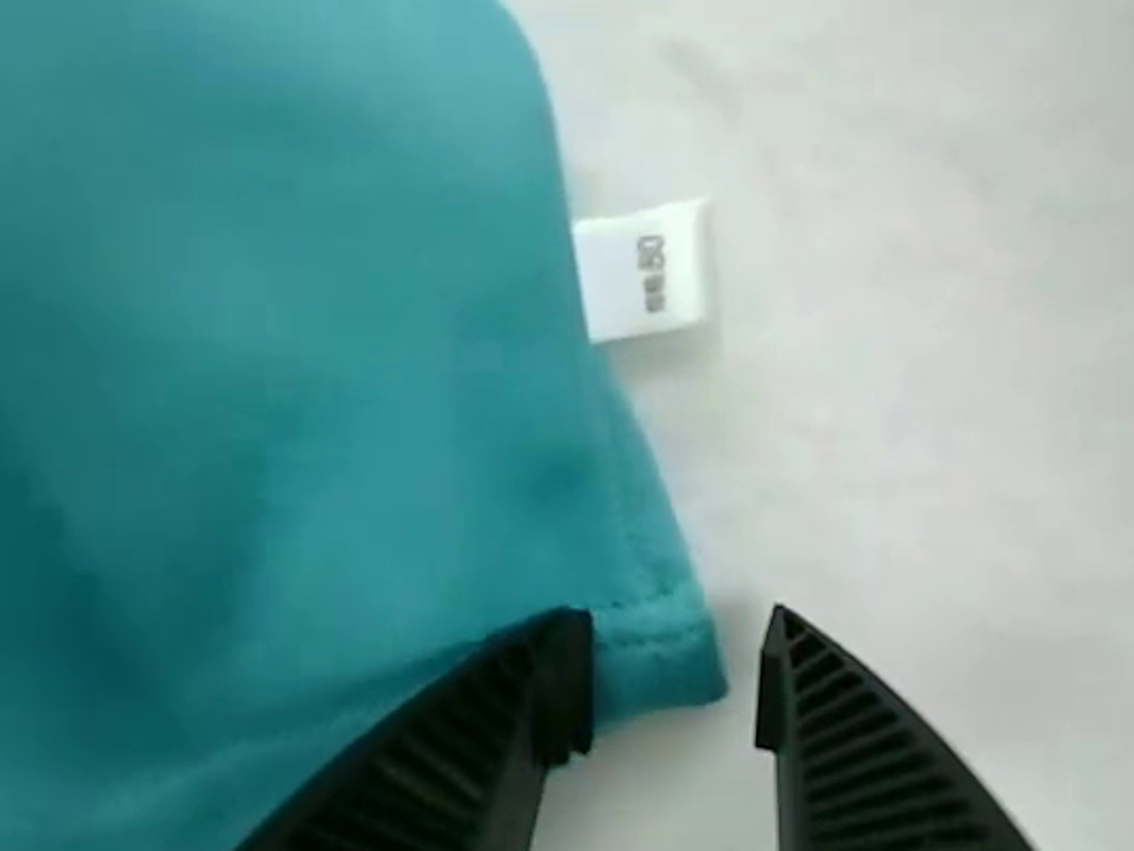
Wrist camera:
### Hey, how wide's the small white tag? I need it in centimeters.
1.5

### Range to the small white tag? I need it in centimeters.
11.5

